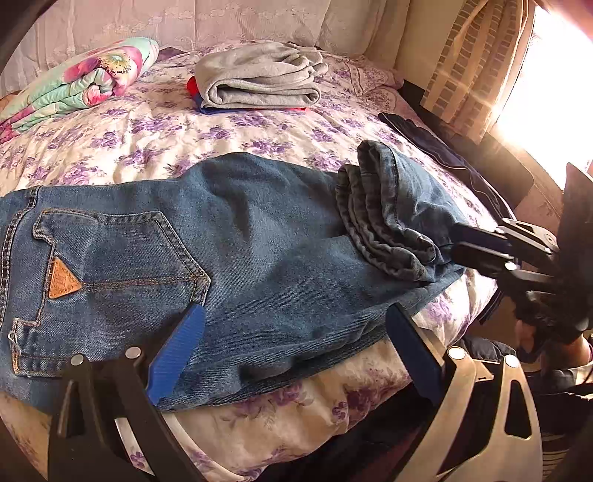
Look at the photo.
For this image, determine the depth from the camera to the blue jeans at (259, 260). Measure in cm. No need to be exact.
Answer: 14 cm
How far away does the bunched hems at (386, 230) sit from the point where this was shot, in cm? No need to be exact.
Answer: 17 cm
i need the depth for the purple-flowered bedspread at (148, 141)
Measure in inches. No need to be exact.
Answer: 9 in
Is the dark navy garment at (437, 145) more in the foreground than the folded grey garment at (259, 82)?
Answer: no
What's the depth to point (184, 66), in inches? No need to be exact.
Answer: 19 in
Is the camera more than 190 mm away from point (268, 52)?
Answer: yes
